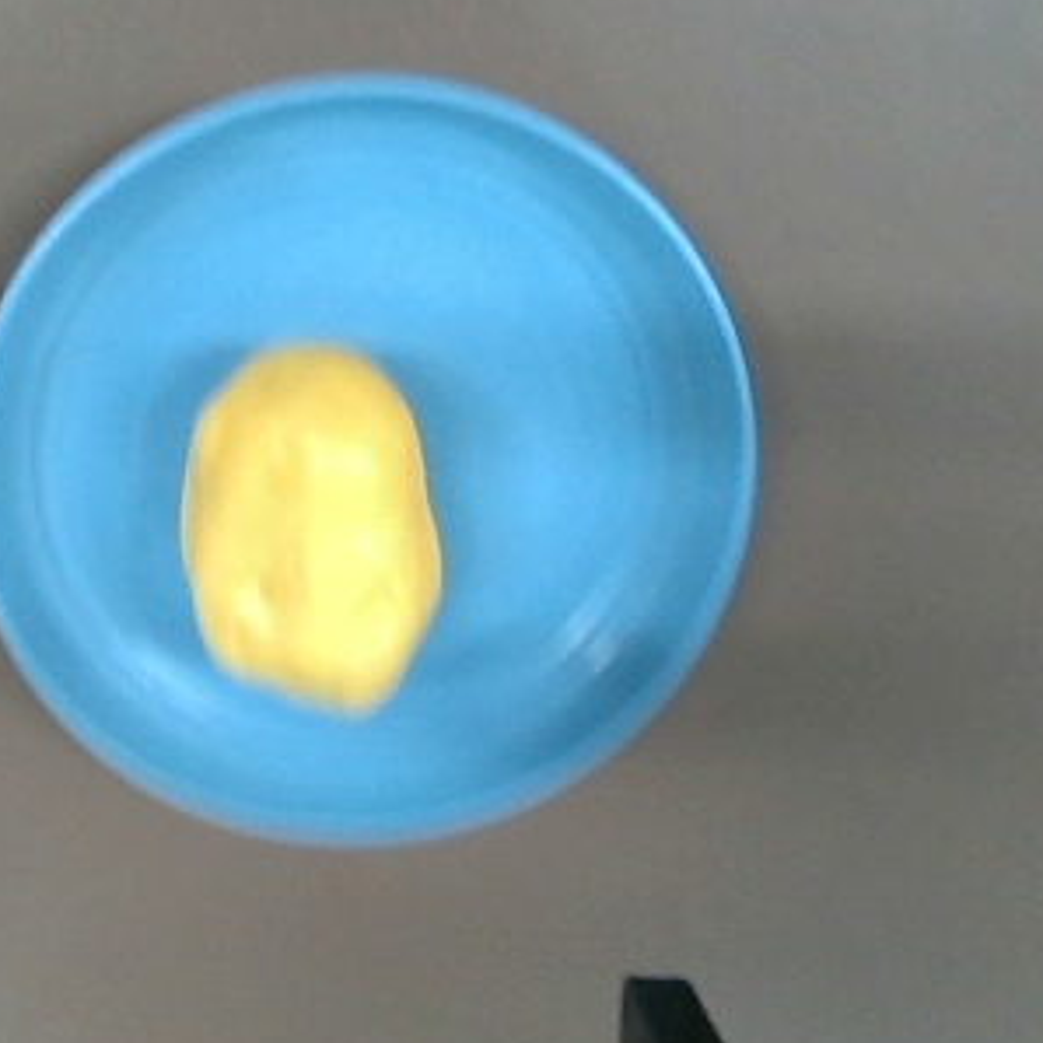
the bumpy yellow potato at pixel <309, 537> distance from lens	30.8 cm.
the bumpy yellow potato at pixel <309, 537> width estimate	5.9 cm.
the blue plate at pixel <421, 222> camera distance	33.0 cm.
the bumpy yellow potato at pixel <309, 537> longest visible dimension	8.4 cm.
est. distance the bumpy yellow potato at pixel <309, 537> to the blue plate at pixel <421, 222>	8.4 cm.
